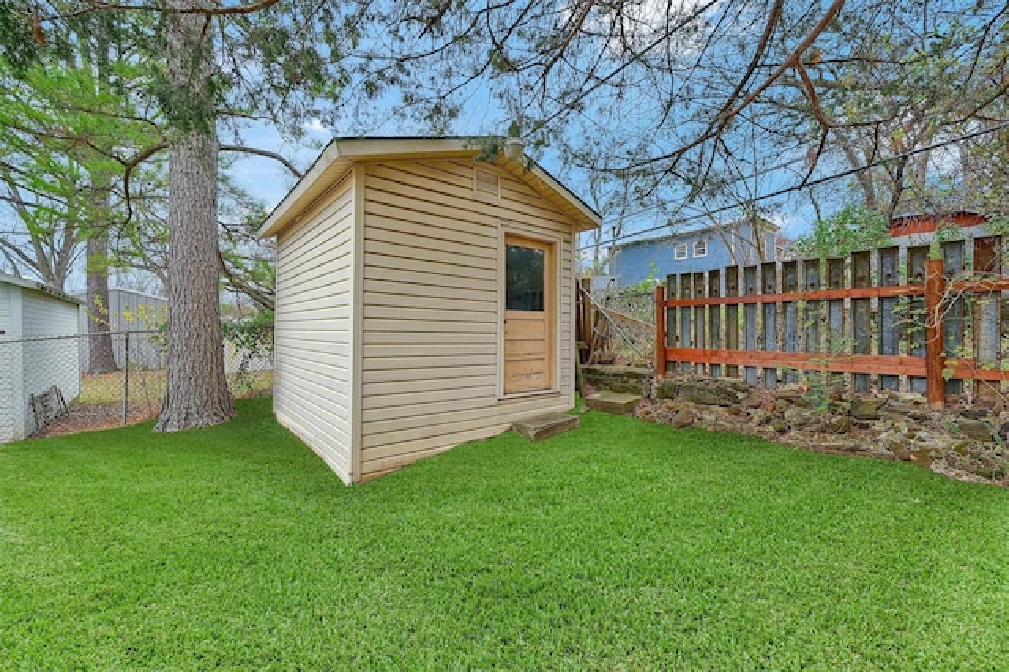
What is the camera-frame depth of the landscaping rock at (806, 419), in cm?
371.5
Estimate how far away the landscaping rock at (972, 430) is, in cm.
289.2
